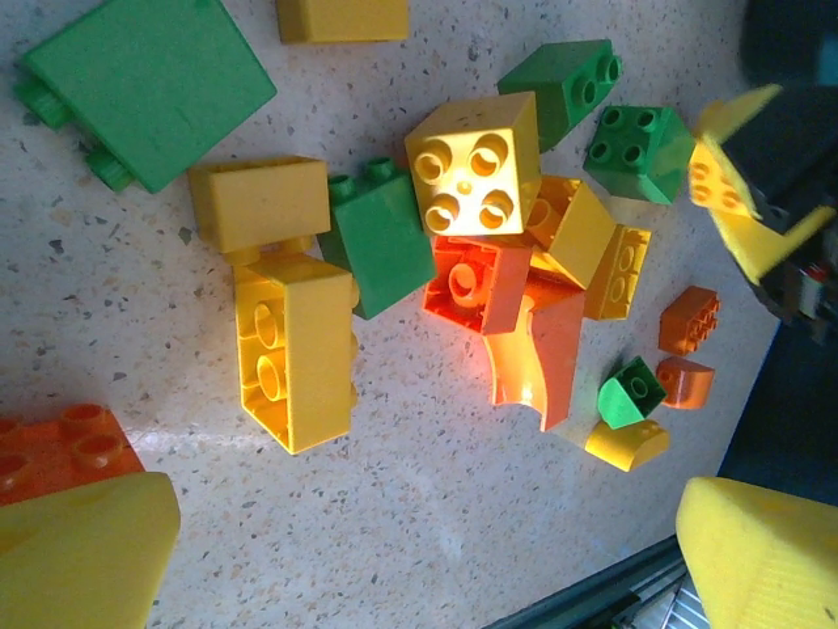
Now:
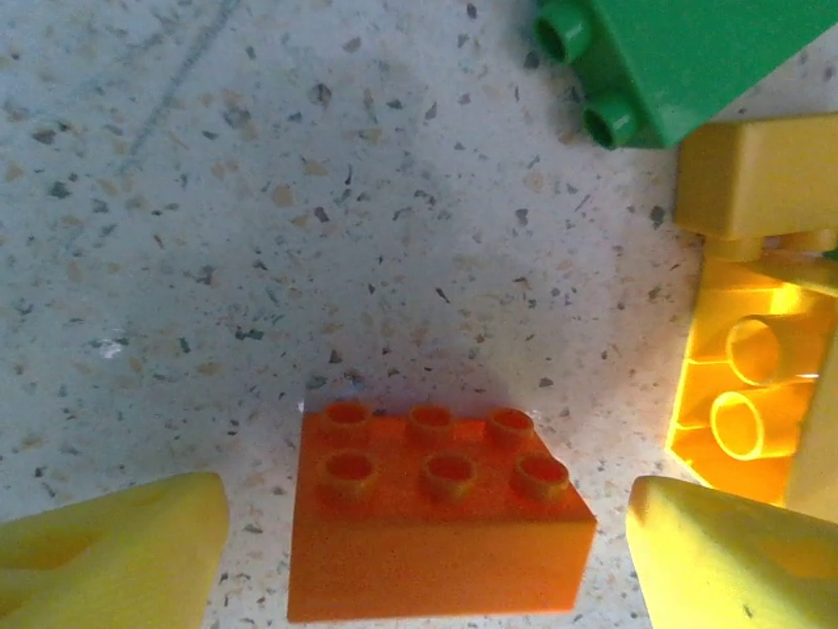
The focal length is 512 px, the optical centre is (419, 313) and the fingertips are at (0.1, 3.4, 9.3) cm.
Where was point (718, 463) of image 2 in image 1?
[265, 407]
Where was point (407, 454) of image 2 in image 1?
out of view
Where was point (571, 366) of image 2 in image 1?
[140, 358]
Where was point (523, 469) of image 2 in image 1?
[79, 450]
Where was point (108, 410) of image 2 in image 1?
out of view
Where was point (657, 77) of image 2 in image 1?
[133, 142]
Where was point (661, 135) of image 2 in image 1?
[147, 182]
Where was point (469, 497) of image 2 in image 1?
[23, 484]
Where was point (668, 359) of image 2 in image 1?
[224, 339]
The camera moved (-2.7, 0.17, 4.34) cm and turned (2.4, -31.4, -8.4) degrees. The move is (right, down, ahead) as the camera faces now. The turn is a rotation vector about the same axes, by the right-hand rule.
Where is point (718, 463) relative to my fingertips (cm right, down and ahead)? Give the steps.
Match in image 1: (265, 407)
Lens distortion: small
Corrected for the turn = (265, 407) rotated by (-2.4, 31.4, 8.4) degrees = (538, 425)
Parallax in x = 538 - 718 = -180 px
Pixels from centre = 538 - 419 = 119 px
Depth = (focal length × move right - pixels from centre × move ahead) / parallax = (512 × (-2.7) - 119 × 4.34) / (-180) = (-1382.4 - 516.46) / (-180) = -1898.86 / (-180) = 10.5 cm
Right of the camera = (x - centre x) × depth / focal length = (718 - 419) × 10.5 / 512 = 6.1 cm
Down from the camera = (y - centre y) × depth / focal length = (463 - 313) × 10.5 / 512 = 3.1 cm
From the fingertips = (right, down, depth) - fingertips = (6.1, 3.1, 10.5) - (0.1, 3.4, 9.3) = (6.0, -0.3, 1.2) cm
Between the fingers? no
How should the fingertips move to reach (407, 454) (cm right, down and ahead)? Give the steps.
Match in image 1: out of view, so can't triangulate
Estimated depth ≈ 9.0 cm
Right of the camera = (x - centre x) × depth / focal length = (407 - 419) × 9.0 / 512 = -0.2 cm
Down from the camera = (y - centre y) × depth / focal length = (454 - 313) × 9.0 / 512 = 2.5 cm
From the fingertips = (right, down, depth) - fingertips = (-0.2, 2.5, 9.0) - (0.1, 3.4, 9.3) = (-0.3, -0.9, -0.3) cm
Between the fingers? yes
